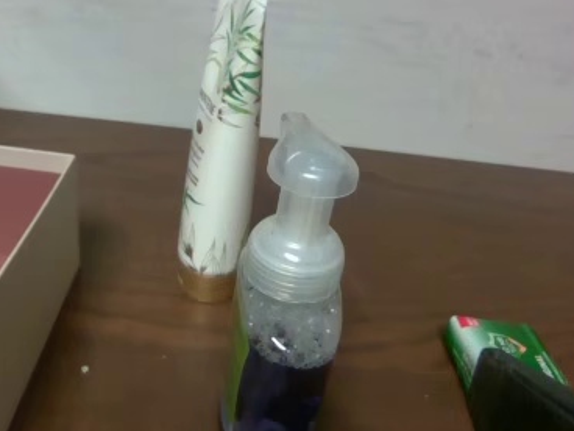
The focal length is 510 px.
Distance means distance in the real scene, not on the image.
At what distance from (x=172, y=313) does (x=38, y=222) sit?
0.123m

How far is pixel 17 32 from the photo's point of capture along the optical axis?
53.0cm

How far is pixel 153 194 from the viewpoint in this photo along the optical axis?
1.546ft

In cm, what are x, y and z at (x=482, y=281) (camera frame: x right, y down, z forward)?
(15.9, 5.4, 44.3)

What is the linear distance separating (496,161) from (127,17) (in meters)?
0.483

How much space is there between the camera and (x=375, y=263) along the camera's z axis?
0.439 meters

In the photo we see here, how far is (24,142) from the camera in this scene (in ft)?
1.676

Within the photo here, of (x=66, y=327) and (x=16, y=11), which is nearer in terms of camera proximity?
(x=66, y=327)

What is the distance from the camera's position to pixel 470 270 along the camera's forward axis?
456 mm

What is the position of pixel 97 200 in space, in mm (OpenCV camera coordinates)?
(-173, -13, 444)

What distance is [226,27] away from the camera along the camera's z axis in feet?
0.903

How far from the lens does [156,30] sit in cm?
55.0

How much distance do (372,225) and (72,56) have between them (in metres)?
0.383

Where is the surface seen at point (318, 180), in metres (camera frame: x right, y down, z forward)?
(0.011, -0.013, 0.191)

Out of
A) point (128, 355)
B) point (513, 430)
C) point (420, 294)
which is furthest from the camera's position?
point (420, 294)

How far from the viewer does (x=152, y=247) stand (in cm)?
40.2

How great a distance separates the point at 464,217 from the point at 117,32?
1.380 feet

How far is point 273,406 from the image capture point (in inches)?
8.64

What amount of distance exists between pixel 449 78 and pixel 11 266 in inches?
20.98

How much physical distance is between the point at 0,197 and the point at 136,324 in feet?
0.418

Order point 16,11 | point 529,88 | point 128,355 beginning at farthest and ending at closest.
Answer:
point 529,88 > point 16,11 > point 128,355

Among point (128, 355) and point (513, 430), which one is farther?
point (128, 355)
